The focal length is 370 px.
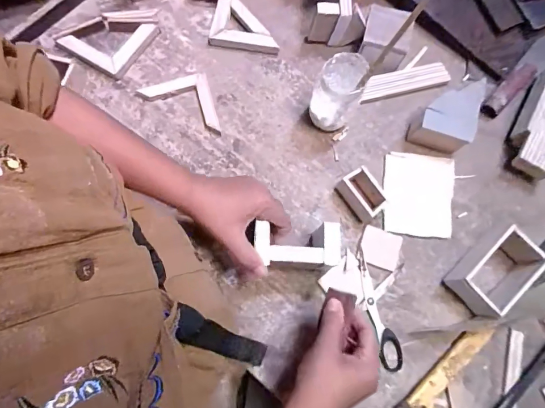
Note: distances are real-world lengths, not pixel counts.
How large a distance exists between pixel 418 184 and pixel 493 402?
28.6 cm

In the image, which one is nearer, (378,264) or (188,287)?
(188,287)

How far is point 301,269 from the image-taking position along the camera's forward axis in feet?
1.597

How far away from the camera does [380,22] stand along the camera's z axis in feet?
1.742

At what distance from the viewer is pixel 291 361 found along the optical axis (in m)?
0.455

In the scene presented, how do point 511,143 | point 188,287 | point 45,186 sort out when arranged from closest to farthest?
point 45,186, point 188,287, point 511,143

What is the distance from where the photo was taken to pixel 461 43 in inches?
22.22

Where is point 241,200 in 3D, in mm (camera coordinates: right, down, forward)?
(-33, -3, 390)

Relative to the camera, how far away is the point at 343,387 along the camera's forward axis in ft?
1.148

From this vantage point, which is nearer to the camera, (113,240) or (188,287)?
(113,240)

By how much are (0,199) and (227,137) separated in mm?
380

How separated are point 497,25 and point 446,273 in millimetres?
391

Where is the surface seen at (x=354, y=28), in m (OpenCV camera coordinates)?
(0.120, -0.257, 0.539)

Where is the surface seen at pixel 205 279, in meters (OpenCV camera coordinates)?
(-0.064, 0.072, 0.347)

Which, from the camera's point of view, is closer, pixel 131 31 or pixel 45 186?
pixel 45 186

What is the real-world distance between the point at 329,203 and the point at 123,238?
1.085ft

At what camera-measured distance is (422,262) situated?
1.637 ft

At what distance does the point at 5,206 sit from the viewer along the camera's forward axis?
0.553 ft

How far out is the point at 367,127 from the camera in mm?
547

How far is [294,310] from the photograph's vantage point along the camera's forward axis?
1.546ft

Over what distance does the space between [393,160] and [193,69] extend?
0.327 m

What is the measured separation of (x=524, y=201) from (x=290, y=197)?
32.7cm

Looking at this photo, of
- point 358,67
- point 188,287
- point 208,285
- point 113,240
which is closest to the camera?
point 113,240
